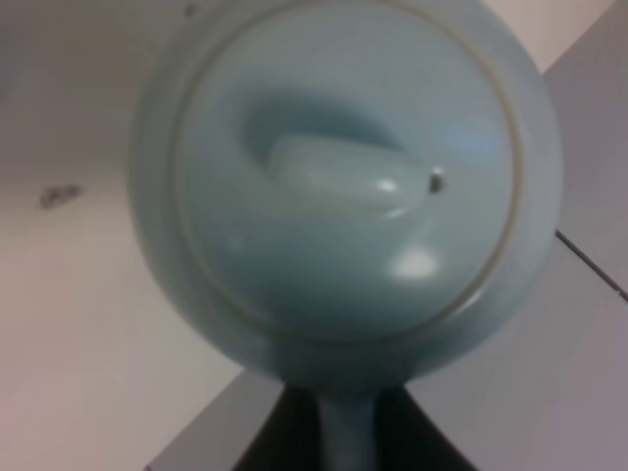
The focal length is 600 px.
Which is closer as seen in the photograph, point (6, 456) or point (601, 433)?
point (6, 456)

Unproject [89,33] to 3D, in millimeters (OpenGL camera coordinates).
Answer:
(-57, 51, -151)

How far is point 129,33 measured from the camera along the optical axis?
0.16 metres

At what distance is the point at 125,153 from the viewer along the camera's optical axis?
0.609 ft

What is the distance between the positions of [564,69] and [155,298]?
12.21 inches

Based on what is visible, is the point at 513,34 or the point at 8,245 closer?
the point at 8,245

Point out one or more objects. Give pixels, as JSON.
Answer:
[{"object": "blue porcelain teapot", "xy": [342, 185]}]

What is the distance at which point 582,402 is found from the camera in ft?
1.29

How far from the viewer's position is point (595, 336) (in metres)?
0.40

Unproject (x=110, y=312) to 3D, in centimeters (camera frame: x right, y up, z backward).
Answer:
(-8.3, -3.0, -24.2)

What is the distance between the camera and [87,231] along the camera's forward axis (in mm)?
200

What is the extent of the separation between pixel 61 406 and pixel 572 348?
1.034 ft

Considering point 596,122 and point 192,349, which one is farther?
point 596,122

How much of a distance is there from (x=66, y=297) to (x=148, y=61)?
0.319 ft

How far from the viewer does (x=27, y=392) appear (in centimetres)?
24.8

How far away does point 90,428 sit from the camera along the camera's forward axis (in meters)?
0.31

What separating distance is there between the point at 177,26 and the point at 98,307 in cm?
11.9

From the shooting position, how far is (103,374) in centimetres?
27.5
